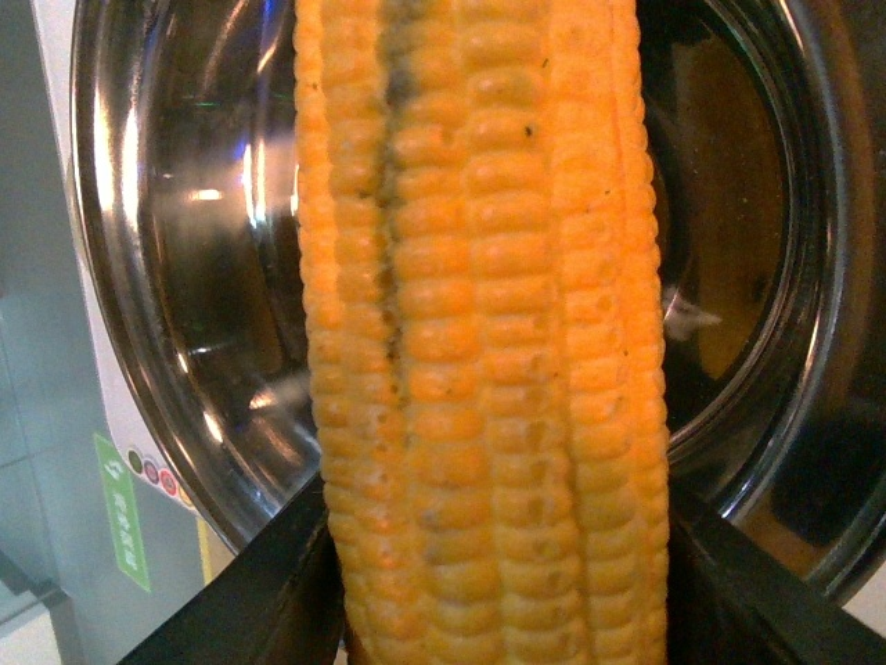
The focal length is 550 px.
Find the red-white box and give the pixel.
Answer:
Can't see any red-white box
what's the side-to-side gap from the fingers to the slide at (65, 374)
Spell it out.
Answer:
No slide in this image
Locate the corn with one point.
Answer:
(485, 348)
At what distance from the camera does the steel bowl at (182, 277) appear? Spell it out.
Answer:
Twenty-one centimetres
